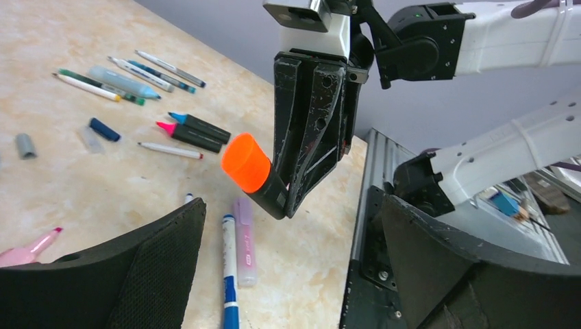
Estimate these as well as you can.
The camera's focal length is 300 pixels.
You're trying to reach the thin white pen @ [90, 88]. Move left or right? left
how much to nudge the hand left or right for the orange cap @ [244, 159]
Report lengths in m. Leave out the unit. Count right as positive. -0.029
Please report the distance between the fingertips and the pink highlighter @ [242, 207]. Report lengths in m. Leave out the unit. 0.256
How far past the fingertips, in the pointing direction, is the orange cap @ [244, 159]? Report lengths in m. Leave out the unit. 0.029
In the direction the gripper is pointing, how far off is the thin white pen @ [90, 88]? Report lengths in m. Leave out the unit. 0.271
